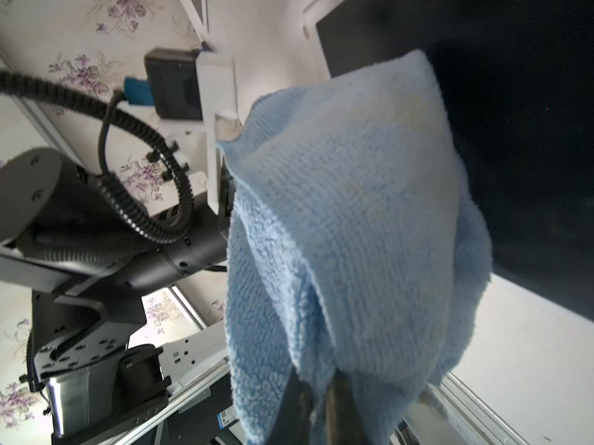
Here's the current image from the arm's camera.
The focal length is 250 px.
Input: depth of pixel (48, 31)
Answer in cm.
Output: That's 57.9 centimeters.
Input: How far back from the lens is pixel (340, 155), in cm?
Output: Somewhere near 7.5 centimeters.
Input: Roughly how far is pixel (193, 87) from pixel (359, 155) in the actual scene, in cm?
Output: Close to 11.6 centimeters.
Input: Which lies at a shorter distance from the camera: pixel (193, 87) or pixel (359, 155)?
Output: Looks like pixel (359, 155).
Input: Straight-line distance, pixel (340, 155) to pixel (37, 174), in cm?
Output: Approximately 17.2 centimeters.
